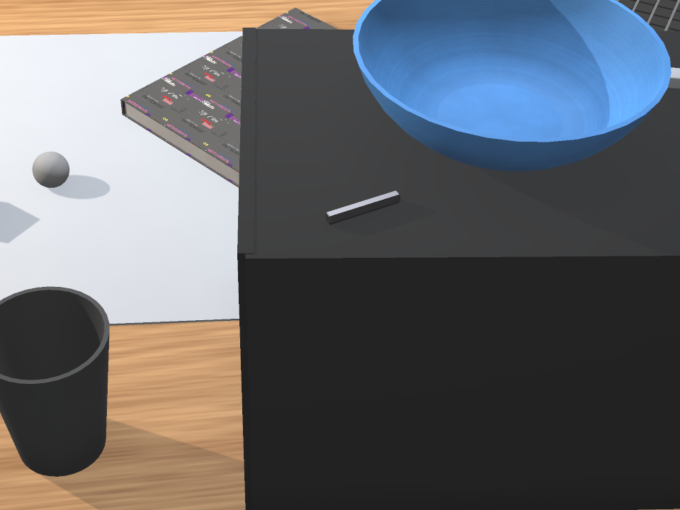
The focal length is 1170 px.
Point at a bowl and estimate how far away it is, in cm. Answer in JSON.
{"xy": [512, 76], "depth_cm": 70.3}
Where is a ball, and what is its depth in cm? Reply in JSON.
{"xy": [50, 169], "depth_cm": 94.1}
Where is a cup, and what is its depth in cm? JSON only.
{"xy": [64, 404], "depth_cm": 69.3}
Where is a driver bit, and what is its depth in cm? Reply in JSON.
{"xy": [363, 207], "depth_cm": 60.7}
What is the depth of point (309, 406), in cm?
66.1
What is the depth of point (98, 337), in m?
0.730
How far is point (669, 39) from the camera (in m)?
0.751
